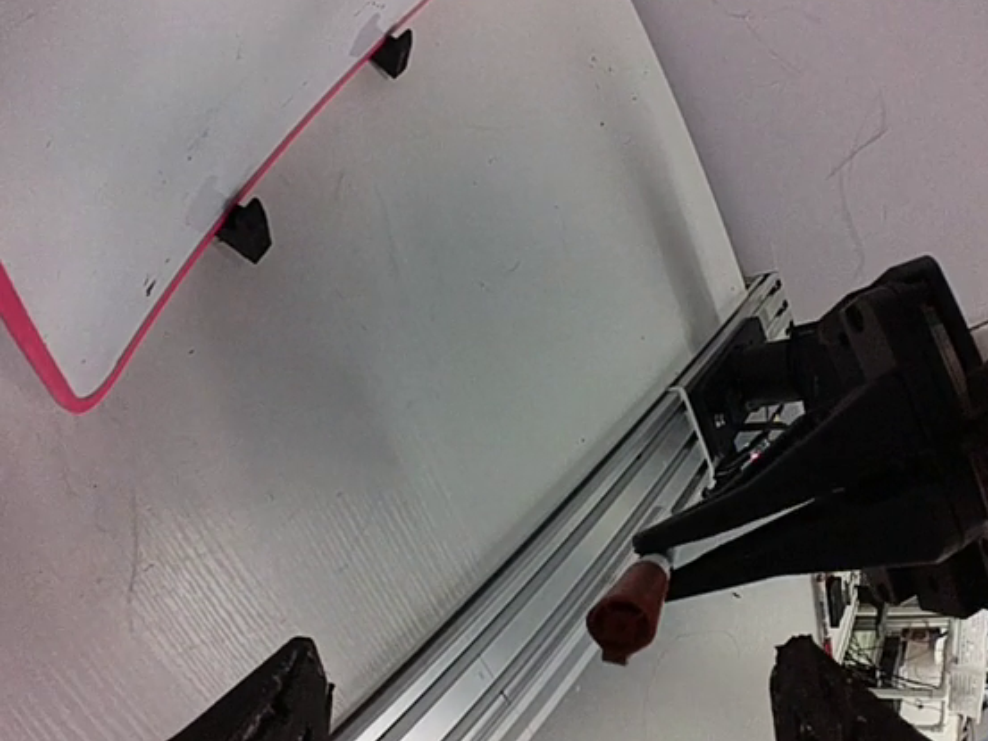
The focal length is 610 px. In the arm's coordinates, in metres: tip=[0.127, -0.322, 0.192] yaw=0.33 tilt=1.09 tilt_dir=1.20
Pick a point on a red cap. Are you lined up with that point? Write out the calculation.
Red cap: pixel (626, 611)
Spot straight below the gripper: (194, 576)
Gap right in the image ≈ 0.015 m
Gap up in the image ≈ 0.009 m, ignoring height (the point only appears below the landing spot because of the viewpoint)
Image right, in the arm's axes = (cos(yaw), sin(yaw)) = (cos(0.33), sin(0.33)) = (0.946, 0.324)
Image up, in the arm's axes = (-sin(yaw), cos(yaw)) = (-0.324, 0.946)
Move = gap right · image right + gap up · image up = 0.015 · (0.946, 0.324) + 0.009 · (-0.324, 0.946) = (0.011, 0.013) m
New position = tip + move = (0.127, -0.322) + (0.011, 0.013) = (0.138, -0.309) m
Length of the move = √(0.011² + 0.013²) = 0.017 m
Lined up (within 0.02 m)? 0.017 < 0.02, so yes
